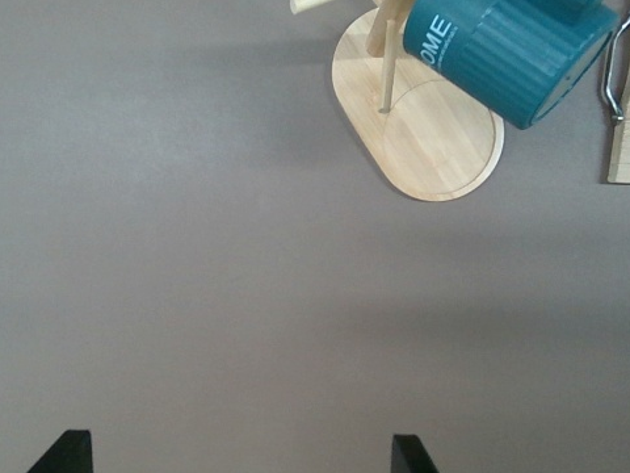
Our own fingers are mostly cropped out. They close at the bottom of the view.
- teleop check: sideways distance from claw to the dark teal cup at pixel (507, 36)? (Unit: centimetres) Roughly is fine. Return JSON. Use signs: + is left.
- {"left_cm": -14}
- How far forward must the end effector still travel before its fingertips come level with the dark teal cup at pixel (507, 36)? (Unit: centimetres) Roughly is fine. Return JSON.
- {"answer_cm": 14}
